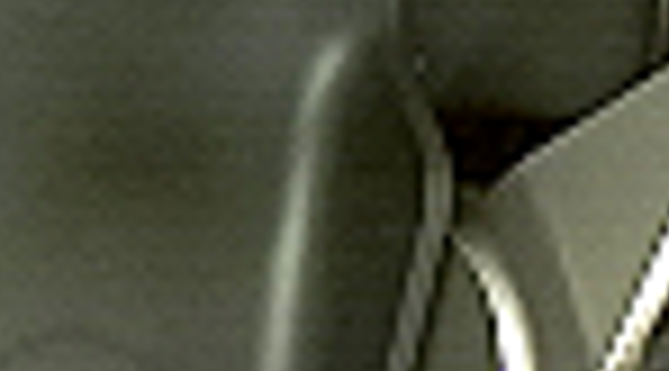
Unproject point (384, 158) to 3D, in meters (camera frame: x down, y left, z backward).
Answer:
(-0.009, -0.017, -0.278)

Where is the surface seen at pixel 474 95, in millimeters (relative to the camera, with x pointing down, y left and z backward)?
(-40, -63, -354)

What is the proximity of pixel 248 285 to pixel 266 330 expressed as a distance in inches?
0.76

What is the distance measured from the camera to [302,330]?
297 millimetres

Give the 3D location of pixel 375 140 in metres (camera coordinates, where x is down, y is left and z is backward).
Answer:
(-0.016, -0.014, -0.279)

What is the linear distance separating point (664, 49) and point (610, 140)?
0.196 metres

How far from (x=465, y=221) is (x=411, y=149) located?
0.033 m

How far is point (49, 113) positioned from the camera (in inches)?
9.75

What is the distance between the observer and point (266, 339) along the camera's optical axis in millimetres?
297

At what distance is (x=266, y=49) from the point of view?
0.273 m

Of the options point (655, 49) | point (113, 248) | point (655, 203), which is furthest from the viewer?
point (655, 49)

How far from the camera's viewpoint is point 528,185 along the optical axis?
0.265 meters

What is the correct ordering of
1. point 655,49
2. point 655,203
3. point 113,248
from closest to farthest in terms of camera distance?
point 655,203, point 113,248, point 655,49

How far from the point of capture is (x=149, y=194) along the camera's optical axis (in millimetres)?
267

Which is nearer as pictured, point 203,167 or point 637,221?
point 637,221

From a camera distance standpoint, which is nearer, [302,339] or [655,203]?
[655,203]

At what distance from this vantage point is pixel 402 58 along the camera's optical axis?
282mm

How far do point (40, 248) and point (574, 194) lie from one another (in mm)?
163

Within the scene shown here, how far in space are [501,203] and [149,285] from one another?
11.9 cm

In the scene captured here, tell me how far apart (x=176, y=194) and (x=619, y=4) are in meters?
0.243

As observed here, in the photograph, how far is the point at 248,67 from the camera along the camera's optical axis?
0.271 m

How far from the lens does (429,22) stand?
336 millimetres
